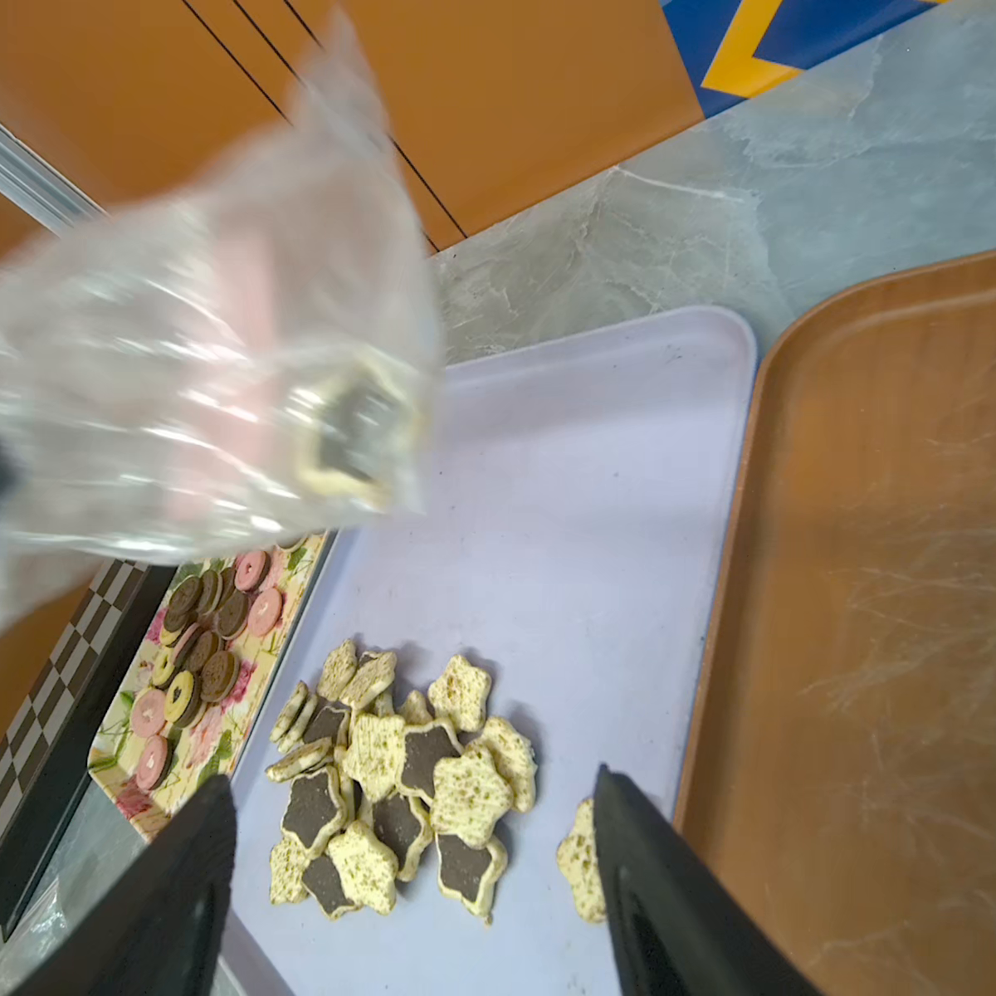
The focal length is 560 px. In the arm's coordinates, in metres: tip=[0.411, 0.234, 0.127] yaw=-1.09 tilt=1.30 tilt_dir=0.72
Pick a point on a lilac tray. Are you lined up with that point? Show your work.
Lilac tray: pixel (551, 572)
Going straight down, the gripper lands at: (677, 899)
Error right in the picture ≈ -0.019 m
Error up in the picture ≈ 0.110 m
Picture right, in the arm's axes = (cos(yaw), sin(yaw)) = (cos(-1.09), sin(-1.09)) = (0.462, -0.887)
Picture up, in the arm's axes = (-sin(yaw), cos(yaw)) = (0.887, 0.462)
Move = error right * picture right + error up * picture up = -0.019 * (0.462, -0.887) + 0.110 * (0.887, 0.462) = (0.089, 0.068) m
Target = tip + move = (0.411, 0.234) + (0.089, 0.068) = (0.500, 0.302) m
Distance to move = sqrt(0.089^2 + 0.068^2) = 0.112 m
Lined up (within 0.02 m)? 0.112 >= 0.02, so no
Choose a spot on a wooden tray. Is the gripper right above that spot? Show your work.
Wooden tray: pixel (955, 800)
Going straight down, the gripper lands at: (677, 899)
Error right in the picture ≈ 0.070 m
Error up in the picture ≈ 0.012 m
Picture right, in the arm's axes = (cos(yaw), sin(yaw)) = (cos(-1.09), sin(-1.09)) = (0.462, -0.887)
Picture up, in the arm's axes = (-sin(yaw), cos(yaw)) = (0.887, 0.462)
Move = error right * picture right + error up * picture up = 0.070 * (0.462, -0.887) + 0.012 * (0.887, 0.462) = (0.043, -0.057) m
Target = tip + move = (0.411, 0.234) + (0.043, -0.057) = (0.454, 0.177) m
Distance to move = sqrt(0.043^2 + (-0.057)^2) = 0.071 m
Lined up (within 0.02 m)? 0.071 >= 0.02, so no
